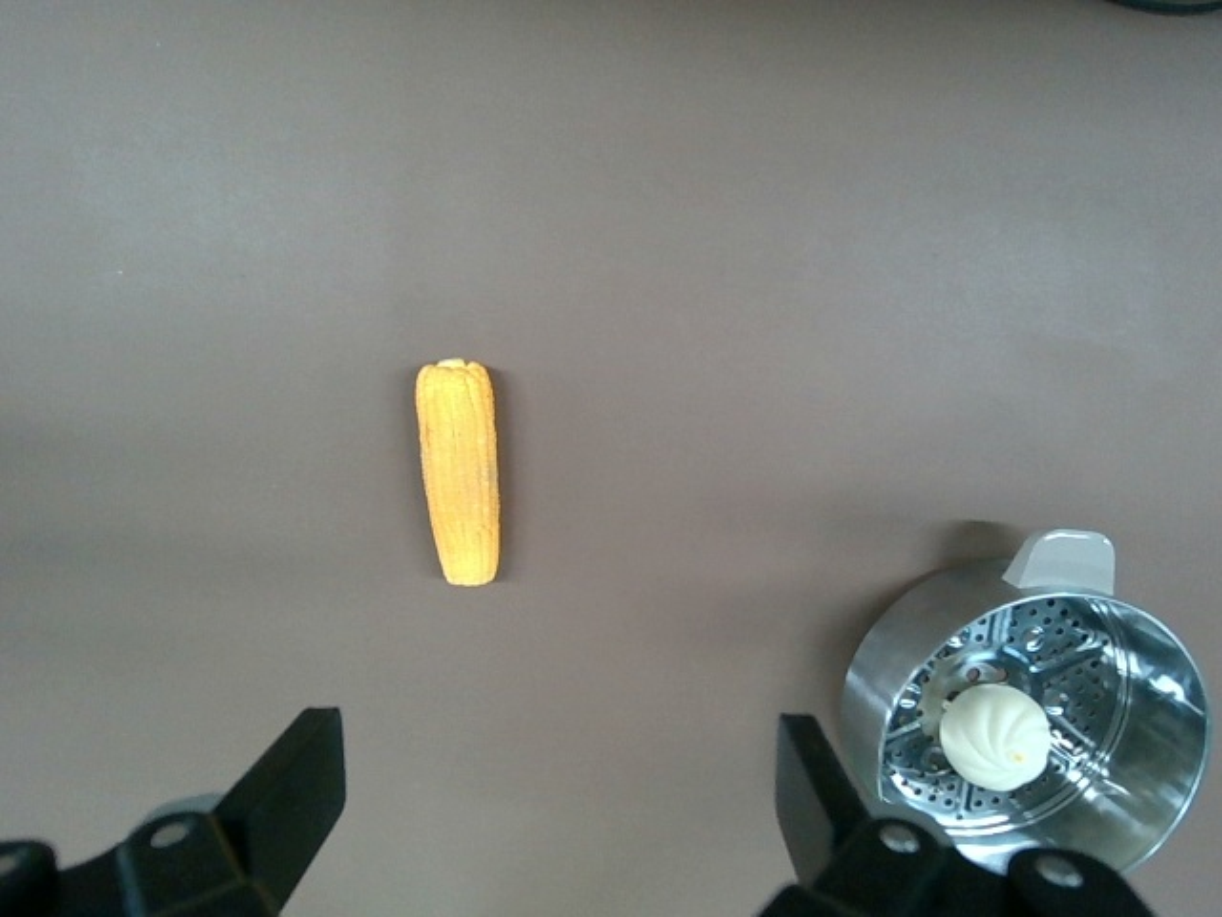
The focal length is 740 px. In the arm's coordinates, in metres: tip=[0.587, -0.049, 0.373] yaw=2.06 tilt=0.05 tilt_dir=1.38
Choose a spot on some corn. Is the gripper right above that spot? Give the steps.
Corn: pixel (455, 415)
Where the gripper would land: (573, 467)
Gap right in the image ≈ -0.075 m
Gap up in the image ≈ 0.041 m
Image right, in the arm's axes = (cos(yaw), sin(yaw)) = (cos(2.06), sin(2.06)) = (-0.470, 0.883)
Image up, in the arm's axes = (-sin(yaw), cos(yaw)) = (-0.883, -0.470)
Move = gap right × image right + gap up × image up = -0.075 × (-0.470, 0.883) + 0.041 × (-0.883, -0.470) = (-0.001, -0.085) m
Goal = tip + move = (0.587, -0.049) + (-0.001, -0.085) = (0.586, -0.134) m
Distance to move = √((-0.001)² + (-0.085)²) = 0.085 m
Lined up (within 0.02 m)? 0.085 ≥ 0.02, so no
